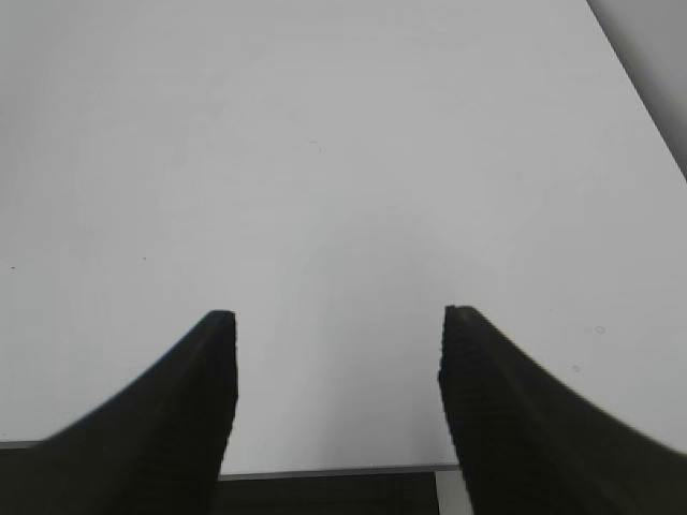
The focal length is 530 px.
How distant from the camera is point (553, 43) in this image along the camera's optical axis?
0.576 metres

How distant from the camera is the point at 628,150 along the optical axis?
482mm

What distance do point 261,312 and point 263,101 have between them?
0.235 metres

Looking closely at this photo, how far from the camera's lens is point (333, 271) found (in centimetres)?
40.8

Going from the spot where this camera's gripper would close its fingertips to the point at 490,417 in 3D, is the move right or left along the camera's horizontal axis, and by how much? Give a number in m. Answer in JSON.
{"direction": "right", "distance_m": 0.026}

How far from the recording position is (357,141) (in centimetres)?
49.1

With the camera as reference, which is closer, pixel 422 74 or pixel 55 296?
pixel 55 296

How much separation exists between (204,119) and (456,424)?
1.491 feet

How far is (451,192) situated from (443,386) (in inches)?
13.76

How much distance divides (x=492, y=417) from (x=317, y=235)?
1.127 ft

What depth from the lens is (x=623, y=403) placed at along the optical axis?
34.9cm

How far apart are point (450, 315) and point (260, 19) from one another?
1.873ft

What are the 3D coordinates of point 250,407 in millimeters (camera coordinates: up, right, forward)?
(-111, -63, 348)

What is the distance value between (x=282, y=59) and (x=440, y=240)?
0.907ft

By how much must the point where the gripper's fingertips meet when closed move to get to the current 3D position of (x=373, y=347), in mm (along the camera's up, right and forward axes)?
(-52, 20, 250)

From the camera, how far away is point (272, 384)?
0.356 m

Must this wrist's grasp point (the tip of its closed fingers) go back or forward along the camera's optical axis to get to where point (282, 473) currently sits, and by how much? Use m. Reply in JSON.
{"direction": "forward", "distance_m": 0.204}

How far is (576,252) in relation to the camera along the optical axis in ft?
1.372

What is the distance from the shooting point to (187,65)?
0.554m

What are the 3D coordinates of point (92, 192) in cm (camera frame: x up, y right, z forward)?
(3.9, -21.6, 45.3)

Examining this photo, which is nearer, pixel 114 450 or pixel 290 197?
pixel 114 450

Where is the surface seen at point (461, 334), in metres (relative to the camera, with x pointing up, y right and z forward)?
(-0.019, 0.023, 0.104)

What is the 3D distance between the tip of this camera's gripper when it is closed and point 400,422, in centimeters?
24.2

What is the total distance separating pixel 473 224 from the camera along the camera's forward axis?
0.434 metres

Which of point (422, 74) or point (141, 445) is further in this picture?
point (422, 74)

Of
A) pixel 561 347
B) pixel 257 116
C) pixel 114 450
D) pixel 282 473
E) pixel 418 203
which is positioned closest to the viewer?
pixel 114 450

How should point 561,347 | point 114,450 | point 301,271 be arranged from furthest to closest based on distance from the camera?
point 301,271
point 561,347
point 114,450
